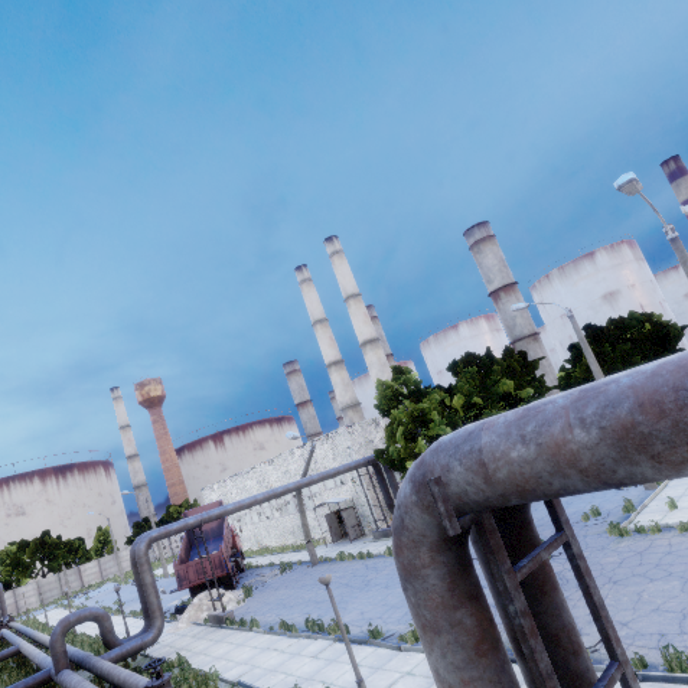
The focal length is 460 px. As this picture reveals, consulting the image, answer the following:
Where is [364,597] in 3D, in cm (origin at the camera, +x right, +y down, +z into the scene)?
(80, 1055, 1825)

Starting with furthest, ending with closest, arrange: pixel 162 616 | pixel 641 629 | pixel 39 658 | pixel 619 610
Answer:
pixel 39 658 > pixel 162 616 > pixel 619 610 > pixel 641 629

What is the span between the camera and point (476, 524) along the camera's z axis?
3.20 meters

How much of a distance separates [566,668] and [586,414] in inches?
104

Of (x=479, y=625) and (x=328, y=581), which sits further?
(x=328, y=581)

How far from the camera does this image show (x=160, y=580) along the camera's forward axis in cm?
4577

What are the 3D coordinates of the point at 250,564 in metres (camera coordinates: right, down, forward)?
(-7.61, 17.87, 35.05)

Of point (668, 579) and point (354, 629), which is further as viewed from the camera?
point (354, 629)

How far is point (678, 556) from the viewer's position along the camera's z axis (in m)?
13.3

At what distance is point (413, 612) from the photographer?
3373 millimetres

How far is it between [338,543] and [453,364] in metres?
16.3

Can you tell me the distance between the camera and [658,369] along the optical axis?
93.9 inches

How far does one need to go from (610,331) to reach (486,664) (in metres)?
43.8

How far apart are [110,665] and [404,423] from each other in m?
18.9

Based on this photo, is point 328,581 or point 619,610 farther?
point 619,610

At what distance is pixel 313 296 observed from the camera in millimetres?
64236

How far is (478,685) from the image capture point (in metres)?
3.08

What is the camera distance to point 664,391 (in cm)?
228

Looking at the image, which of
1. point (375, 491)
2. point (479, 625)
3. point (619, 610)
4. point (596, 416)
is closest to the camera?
point (596, 416)

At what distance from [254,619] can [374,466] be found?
1499cm

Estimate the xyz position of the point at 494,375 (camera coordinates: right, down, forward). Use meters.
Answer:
(10.38, 2.45, 33.38)

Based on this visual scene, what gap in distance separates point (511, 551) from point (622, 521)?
17.5 meters

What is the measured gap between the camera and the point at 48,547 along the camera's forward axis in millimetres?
63989
